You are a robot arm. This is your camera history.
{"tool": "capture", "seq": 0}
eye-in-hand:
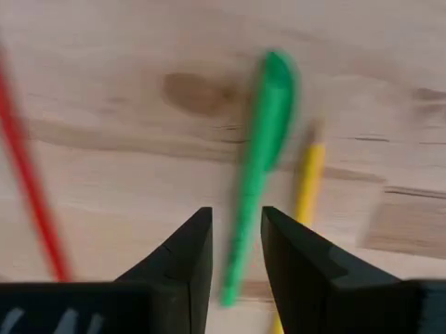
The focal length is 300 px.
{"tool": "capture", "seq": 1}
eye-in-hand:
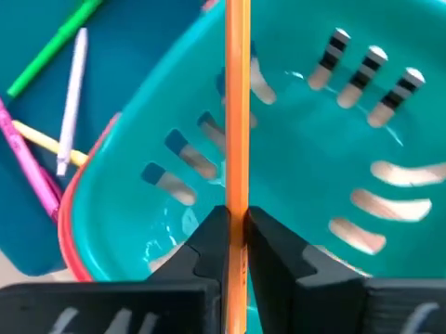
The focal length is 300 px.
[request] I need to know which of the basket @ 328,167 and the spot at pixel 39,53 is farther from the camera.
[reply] The spot at pixel 39,53.
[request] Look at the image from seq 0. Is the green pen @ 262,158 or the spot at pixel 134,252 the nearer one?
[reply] The green pen @ 262,158.
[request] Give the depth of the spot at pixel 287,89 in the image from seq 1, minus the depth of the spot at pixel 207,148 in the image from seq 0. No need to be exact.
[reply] 11 centimetres.
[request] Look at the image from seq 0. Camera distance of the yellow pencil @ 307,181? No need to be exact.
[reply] 15 centimetres.
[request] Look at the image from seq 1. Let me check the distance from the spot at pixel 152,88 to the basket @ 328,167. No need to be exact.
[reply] 15 centimetres.
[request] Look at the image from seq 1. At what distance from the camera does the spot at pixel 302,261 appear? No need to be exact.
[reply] 7 centimetres.
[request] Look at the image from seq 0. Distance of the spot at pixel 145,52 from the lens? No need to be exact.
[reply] 12 centimetres.
